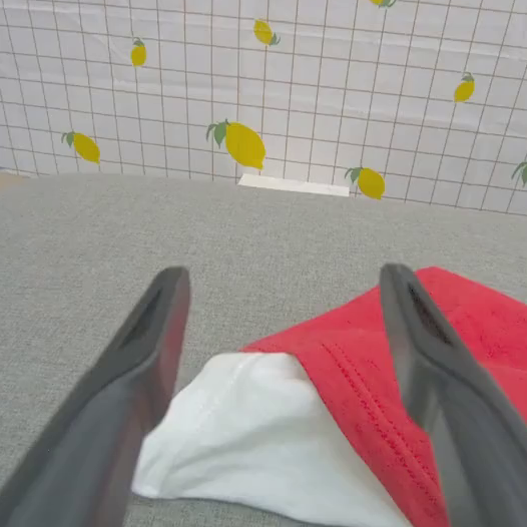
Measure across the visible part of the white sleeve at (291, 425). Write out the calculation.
True span ≈ 5.9 cm
Opposite edges: (275, 512), (303, 367)
Span in the image = √((303 − 275)² + (512 − 367)²) = 148 px
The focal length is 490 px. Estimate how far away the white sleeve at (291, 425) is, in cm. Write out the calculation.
Depth = focal length × true span ÷ span in the image = 490 × 5.9 ÷ 148 = 19.5 cm
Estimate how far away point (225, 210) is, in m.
0.409
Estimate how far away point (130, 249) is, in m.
0.346
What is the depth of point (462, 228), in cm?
40.2
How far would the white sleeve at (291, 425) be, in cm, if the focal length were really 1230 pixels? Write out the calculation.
Depth = focal length × true span ÷ span in the image = 1230 × 5.9 ÷ 148 = 49.0 cm
